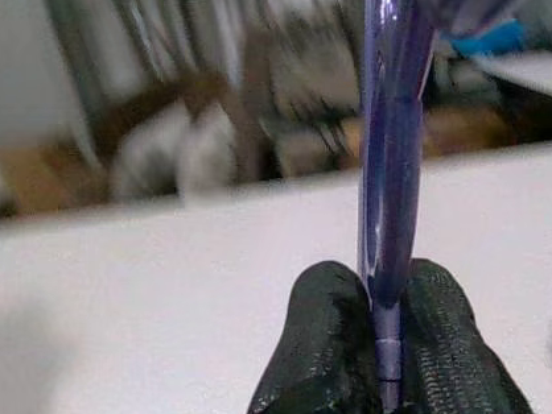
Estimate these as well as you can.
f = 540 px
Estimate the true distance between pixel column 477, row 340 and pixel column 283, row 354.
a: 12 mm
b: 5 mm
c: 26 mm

c

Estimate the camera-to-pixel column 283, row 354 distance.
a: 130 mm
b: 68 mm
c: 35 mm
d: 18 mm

b

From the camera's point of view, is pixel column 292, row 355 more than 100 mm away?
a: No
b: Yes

a

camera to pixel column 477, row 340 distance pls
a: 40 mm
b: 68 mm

b

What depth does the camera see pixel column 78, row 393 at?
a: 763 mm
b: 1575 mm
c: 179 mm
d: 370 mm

d

